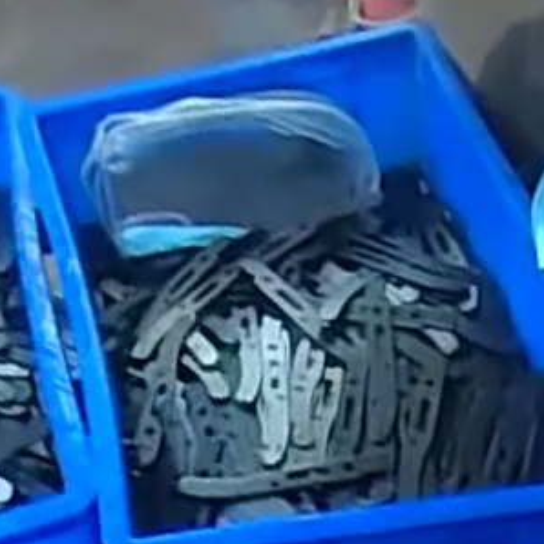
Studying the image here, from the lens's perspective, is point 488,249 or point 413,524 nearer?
point 413,524

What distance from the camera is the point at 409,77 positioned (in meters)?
0.79

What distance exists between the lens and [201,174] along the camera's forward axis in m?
0.81

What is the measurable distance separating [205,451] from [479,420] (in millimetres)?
174

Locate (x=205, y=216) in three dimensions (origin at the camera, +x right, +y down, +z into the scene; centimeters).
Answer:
(-4.6, -3.9, 81.5)

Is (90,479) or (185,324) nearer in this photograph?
(90,479)

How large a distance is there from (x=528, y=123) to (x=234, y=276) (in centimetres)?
22.3

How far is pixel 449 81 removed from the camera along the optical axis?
78.1cm

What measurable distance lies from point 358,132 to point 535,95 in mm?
130

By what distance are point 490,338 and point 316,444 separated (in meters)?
0.13

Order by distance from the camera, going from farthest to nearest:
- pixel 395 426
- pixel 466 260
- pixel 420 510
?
pixel 466 260, pixel 395 426, pixel 420 510

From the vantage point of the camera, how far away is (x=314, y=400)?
28.26 inches

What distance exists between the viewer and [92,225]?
826mm

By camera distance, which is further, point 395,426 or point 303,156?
point 303,156

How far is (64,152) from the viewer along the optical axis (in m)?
0.83

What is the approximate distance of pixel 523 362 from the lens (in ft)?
2.34

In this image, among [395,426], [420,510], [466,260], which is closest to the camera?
[420,510]

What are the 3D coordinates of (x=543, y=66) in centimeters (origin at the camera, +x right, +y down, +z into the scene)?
(17.1, -12.9, 73.2)

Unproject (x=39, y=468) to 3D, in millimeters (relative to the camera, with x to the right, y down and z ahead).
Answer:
(-143, 121, 717)

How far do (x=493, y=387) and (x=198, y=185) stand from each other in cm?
25.2

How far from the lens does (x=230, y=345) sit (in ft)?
2.47

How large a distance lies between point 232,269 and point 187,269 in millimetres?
31

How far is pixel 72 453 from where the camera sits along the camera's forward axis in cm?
60.2
